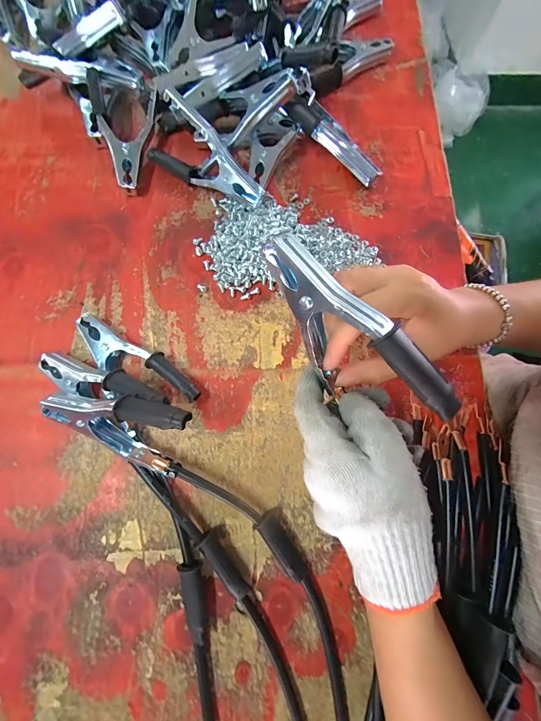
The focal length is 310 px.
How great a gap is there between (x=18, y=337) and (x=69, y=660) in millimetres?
310

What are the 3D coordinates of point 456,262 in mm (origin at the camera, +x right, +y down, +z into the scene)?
(217, -114, 360)

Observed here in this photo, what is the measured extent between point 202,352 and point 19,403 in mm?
192

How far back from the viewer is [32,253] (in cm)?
36.1

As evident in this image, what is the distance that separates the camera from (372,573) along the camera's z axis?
0.184 meters

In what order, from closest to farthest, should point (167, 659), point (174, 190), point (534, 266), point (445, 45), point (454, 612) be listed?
point (454, 612) → point (167, 659) → point (174, 190) → point (534, 266) → point (445, 45)

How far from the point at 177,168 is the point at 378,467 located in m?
0.389

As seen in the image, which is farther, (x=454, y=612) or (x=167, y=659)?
(x=167, y=659)

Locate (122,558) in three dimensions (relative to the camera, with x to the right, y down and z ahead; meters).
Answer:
(-0.137, 0.183, 0.286)

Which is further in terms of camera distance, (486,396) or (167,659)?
(486,396)

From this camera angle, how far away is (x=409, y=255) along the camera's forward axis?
1.194 ft

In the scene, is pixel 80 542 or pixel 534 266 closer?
pixel 80 542

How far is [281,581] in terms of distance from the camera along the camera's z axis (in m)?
0.284

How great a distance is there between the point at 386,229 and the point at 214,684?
486mm

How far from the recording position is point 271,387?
325mm

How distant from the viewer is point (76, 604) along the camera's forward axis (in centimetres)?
27.9

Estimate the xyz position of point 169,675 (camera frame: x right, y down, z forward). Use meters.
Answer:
(-0.087, 0.272, 0.267)

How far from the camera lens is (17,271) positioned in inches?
13.99

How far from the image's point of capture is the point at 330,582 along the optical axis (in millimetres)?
286

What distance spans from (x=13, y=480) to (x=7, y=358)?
0.413 feet

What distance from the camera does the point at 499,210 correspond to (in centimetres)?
134.9

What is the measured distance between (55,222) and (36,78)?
18.2 centimetres

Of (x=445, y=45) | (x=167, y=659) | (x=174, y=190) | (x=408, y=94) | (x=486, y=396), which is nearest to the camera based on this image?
(x=167, y=659)
